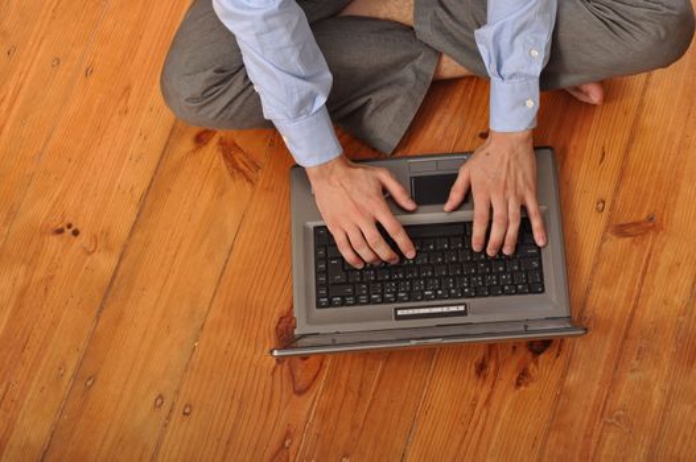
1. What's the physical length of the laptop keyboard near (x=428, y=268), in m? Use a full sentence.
In the real world, the longest dimension of the laptop keyboard near (x=428, y=268) is about 0.28 m.
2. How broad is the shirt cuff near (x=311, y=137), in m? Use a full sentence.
The breadth of the shirt cuff near (x=311, y=137) is about 0.09 m.
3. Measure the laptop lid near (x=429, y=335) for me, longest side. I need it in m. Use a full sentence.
The longest side of the laptop lid near (x=429, y=335) is approximately 0.38 m.
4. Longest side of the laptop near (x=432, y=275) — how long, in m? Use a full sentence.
The span of the laptop near (x=432, y=275) along its longest direction is 0.34 m.
